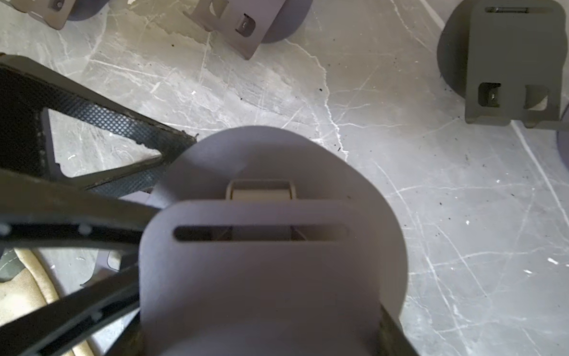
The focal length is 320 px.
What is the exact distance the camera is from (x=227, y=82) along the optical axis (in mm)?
254

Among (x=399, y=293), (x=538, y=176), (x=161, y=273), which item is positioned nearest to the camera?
(x=161, y=273)

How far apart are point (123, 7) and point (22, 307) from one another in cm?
24.4

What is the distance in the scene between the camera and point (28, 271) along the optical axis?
25.7 centimetres

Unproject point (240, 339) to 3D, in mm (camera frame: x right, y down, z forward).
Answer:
(-11, 35, 81)

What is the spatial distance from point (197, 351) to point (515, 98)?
24.4 cm

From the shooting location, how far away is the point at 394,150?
250 millimetres

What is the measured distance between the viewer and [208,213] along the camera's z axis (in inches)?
3.15

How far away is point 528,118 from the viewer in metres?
0.227

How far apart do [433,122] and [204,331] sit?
223 mm

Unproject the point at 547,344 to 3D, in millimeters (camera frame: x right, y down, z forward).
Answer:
(174, 102, 250)

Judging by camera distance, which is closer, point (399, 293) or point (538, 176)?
point (399, 293)

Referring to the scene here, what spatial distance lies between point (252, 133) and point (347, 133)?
0.160 meters

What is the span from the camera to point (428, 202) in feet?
0.821

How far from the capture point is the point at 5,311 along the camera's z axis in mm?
254

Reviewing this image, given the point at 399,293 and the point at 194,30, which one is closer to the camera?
the point at 399,293

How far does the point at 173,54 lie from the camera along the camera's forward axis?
25.6 centimetres

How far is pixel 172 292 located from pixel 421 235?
8.39 inches

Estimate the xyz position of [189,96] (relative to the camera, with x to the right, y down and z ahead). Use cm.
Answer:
(-7.9, -6.3, 25.6)

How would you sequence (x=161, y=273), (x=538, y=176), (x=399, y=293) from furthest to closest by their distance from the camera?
(x=538, y=176), (x=399, y=293), (x=161, y=273)

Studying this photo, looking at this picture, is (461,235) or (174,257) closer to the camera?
(174,257)

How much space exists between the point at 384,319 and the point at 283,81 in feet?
0.649

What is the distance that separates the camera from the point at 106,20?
25.7 centimetres
